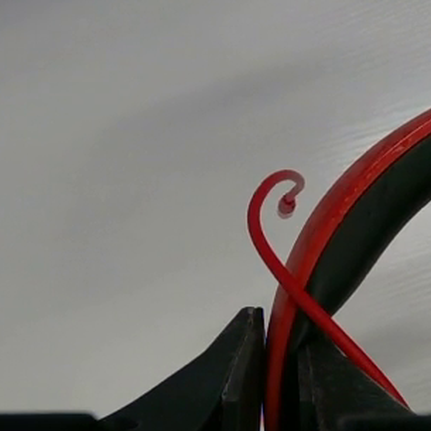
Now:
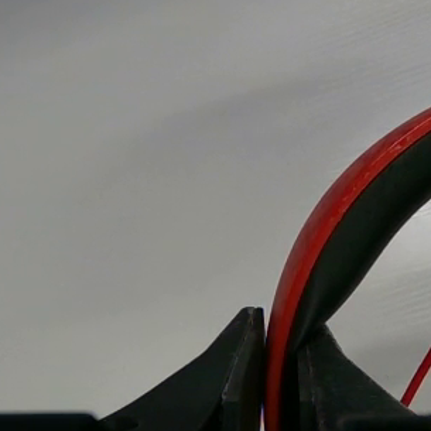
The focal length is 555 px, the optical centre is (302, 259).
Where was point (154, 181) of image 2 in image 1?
[163, 171]
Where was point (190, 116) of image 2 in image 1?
[196, 104]
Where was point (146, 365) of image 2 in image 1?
[162, 354]
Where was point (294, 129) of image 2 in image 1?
[302, 114]
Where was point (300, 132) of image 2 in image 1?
[308, 117]
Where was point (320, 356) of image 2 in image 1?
on the gripper
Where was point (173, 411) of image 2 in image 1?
on the gripper
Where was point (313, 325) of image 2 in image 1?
on the gripper
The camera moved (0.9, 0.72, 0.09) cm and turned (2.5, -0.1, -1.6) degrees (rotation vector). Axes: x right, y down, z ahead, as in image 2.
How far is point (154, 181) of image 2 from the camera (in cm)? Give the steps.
Same point in image 1: (163, 171)
Lens distortion: small
With the camera's turn undone = (163, 171) rotated by (-2.5, 0.1, 1.6) degrees = (167, 192)
Shift in x = 167 - 154 = 13 px
Pixels from centre = 167 - 302 = -135 px
Depth = (focal length * move right - pixels from centre * move ahead) / shift = (555 * 0.9 - (-135) * 0.09) / 13 = (499.5 - (-12.15)) / 13 = 511.65 / 13 = 39.4 cm
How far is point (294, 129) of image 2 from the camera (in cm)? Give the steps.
Same point in image 1: (302, 114)
Lens distortion: small
With the camera's turn undone = (302, 114) rotated by (-2.5, 0.1, 1.6) degrees = (307, 140)
Shift in x = 307 - 294 = 13 px
Pixels from centre = 307 - 302 = 5 px
Depth = (focal length * move right - pixels from centre * move ahead) / shift = (555 * 0.9 - 5 * 0.09) / 13 = (499.5 - 0.45) / 13 = 499.05 / 13 = 38.4 cm
